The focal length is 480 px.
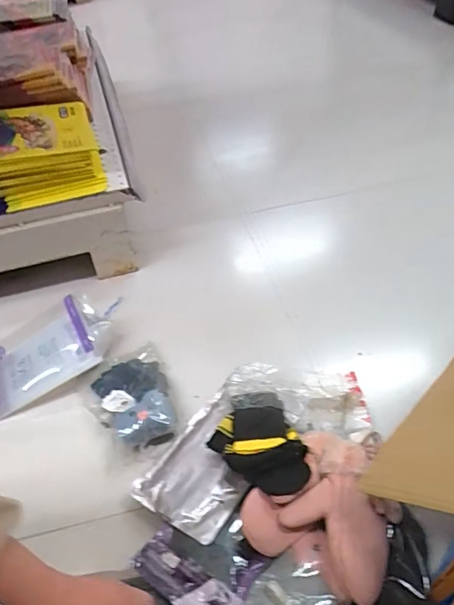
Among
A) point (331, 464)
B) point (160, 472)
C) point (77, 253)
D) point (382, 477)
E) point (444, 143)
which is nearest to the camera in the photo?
point (382, 477)

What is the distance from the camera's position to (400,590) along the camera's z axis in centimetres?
52.3

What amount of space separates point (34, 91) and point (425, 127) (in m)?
0.931

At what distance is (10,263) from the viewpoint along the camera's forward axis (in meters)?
0.851

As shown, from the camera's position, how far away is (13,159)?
81.7cm

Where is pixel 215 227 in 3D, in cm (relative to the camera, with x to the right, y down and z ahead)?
(-2.5, -16.0, 103.5)

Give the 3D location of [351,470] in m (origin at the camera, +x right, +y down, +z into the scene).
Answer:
(0.147, 0.199, 0.558)

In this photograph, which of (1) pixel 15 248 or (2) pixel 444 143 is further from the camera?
(2) pixel 444 143

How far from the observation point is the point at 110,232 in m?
0.867

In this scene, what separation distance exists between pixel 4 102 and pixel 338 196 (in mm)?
729

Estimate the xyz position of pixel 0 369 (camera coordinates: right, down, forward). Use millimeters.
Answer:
(-361, 107, 747)

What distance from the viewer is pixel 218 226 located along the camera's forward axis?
103.2 centimetres

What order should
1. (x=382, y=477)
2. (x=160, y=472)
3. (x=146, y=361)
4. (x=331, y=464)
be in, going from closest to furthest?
(x=382, y=477), (x=331, y=464), (x=160, y=472), (x=146, y=361)

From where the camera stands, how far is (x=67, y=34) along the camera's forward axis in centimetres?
120.2

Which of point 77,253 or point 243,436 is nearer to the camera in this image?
point 243,436

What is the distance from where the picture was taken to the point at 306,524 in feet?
1.731

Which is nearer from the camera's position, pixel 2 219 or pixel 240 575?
pixel 240 575

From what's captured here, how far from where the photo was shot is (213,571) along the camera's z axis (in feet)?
1.726

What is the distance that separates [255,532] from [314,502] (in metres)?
0.074

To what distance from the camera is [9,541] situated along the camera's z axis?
38.6 centimetres

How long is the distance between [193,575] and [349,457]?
22.5 centimetres

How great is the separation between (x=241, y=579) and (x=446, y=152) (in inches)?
40.04

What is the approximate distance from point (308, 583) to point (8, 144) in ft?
2.717
